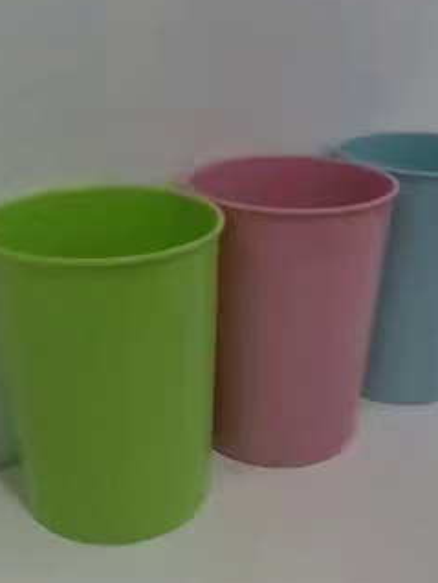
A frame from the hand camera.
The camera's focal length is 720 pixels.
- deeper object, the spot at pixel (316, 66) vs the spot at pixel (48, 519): the spot at pixel (316, 66)
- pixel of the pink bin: (290, 303)
